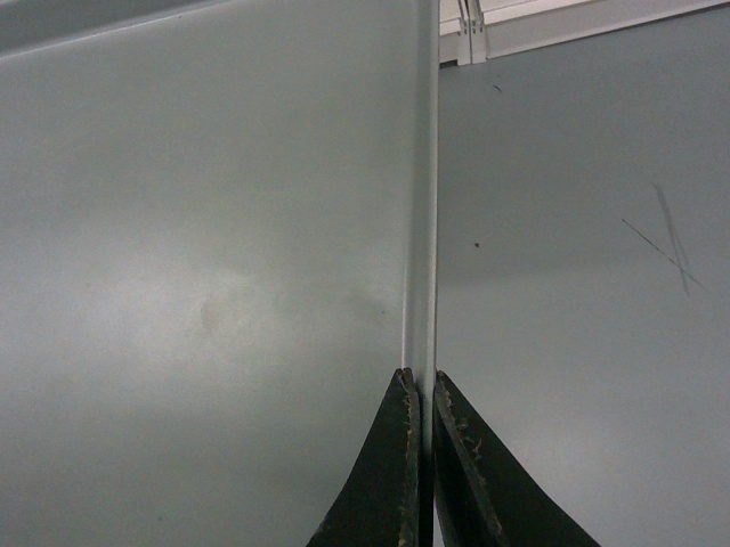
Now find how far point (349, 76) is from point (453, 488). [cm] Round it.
About 12 cm.
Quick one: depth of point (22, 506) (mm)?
About 136 mm.
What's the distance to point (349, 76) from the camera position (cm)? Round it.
About 14 cm.
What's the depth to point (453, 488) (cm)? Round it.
About 8 cm.
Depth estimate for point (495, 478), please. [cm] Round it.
About 7 cm.
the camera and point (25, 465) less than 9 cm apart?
No.
